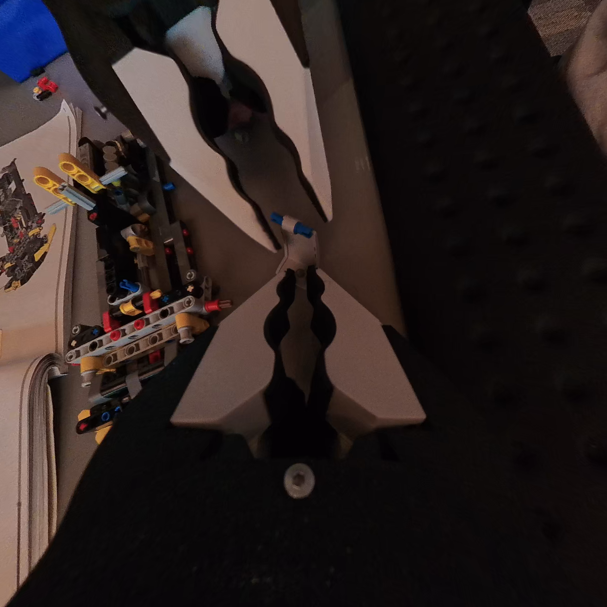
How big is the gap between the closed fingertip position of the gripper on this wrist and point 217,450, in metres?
0.107

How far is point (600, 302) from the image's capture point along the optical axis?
0.333 feet

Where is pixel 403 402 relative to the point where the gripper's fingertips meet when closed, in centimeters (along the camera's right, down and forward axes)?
(2.7, 4.1, -8.4)

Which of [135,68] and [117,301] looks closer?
[135,68]

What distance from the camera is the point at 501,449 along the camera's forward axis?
0.097 meters

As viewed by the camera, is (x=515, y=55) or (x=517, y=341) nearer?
(x=517, y=341)

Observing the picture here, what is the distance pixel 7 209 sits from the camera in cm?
24.7

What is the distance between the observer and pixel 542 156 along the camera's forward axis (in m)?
0.122

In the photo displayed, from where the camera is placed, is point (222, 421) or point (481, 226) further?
point (481, 226)

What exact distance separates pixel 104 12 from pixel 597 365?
236 mm

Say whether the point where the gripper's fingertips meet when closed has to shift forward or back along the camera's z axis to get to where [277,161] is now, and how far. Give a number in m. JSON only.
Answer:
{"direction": "forward", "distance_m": 0.033}

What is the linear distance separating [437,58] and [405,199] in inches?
3.72

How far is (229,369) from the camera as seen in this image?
0.078m

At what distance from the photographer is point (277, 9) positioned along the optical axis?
10.4 cm

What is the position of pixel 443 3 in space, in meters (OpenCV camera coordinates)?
(0.088, -0.189, 0.160)

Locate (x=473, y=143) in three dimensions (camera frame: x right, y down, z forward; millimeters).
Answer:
(88, -83, 132)

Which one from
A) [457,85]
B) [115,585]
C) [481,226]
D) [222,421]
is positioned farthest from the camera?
[457,85]

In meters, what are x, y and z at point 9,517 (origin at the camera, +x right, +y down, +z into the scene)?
(-0.177, 0.129, 0.153)

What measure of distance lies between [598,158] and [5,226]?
433 millimetres

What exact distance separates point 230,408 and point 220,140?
0.216 metres

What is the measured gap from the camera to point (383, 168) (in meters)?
0.149

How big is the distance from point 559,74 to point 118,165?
0.858ft

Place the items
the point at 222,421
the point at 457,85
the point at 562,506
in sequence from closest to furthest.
1. the point at 222,421
2. the point at 562,506
3. the point at 457,85

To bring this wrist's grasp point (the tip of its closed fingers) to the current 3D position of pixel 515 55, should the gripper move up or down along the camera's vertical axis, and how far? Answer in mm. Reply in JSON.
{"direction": "up", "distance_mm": 120}

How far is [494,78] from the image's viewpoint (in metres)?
0.138

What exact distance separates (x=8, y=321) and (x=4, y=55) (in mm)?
322

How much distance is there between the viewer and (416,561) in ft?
0.132
